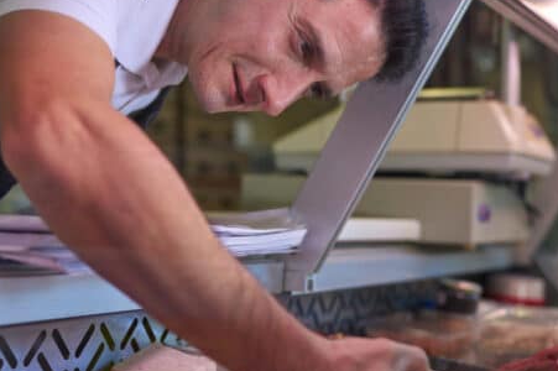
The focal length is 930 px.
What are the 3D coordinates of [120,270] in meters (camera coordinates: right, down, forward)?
(-0.15, 0.08, 0.89)

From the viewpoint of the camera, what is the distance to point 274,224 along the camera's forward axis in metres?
1.60

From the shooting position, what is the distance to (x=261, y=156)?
6.59 feet

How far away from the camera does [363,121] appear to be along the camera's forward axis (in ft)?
5.63

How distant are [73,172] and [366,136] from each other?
0.92 meters

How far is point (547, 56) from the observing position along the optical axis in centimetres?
260

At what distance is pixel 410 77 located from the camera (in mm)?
1660

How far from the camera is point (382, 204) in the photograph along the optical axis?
247cm

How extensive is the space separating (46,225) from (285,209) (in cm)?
83

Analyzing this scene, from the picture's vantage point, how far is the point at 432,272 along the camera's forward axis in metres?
2.41

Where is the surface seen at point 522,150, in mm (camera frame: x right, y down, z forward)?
(630, -94, 2473)

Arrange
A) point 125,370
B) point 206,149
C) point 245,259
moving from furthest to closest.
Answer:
point 206,149, point 245,259, point 125,370

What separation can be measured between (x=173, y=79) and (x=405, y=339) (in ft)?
2.53

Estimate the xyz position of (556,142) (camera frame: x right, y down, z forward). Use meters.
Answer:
(0.86, -0.14, 2.98)

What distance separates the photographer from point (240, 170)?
2256 millimetres

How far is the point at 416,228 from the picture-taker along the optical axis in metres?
2.20

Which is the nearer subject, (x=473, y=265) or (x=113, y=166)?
(x=113, y=166)

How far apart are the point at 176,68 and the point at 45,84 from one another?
0.56 meters

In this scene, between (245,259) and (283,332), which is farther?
(245,259)

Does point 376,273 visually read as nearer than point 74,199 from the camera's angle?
No

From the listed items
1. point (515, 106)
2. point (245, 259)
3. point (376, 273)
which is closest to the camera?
point (245, 259)

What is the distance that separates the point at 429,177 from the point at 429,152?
0.09 m

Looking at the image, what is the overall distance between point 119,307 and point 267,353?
15.8 inches
